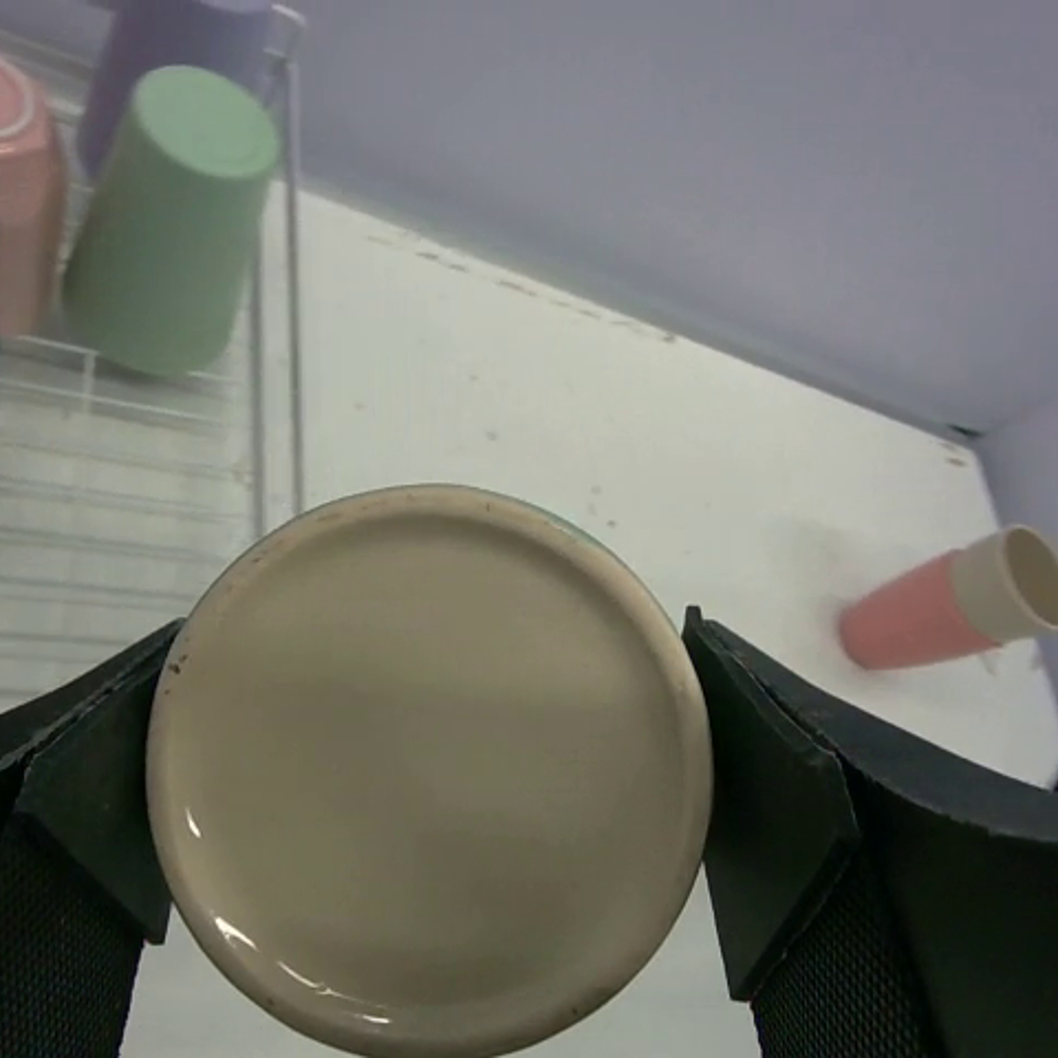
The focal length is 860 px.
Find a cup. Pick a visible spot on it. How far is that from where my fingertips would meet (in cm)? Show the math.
Where the fingertips would meet: pixel (440, 678), depth ≈ 14.8 cm
Cup: pixel (995, 594), depth ≈ 58.9 cm
Forward = object depth - fingertip depth = 58.9 - 14.8 = 44.1 cm
Right of the fingertips ≈ 35.9 cm
Down from the fingertips ≈ 1.6 cm
Distance = √(forward² + right² + down²) = √(44.1² + 35.9² + 1.6²) = 56.9 cm
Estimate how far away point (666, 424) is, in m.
0.699
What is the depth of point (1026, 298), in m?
0.786
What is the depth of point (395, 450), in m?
0.551
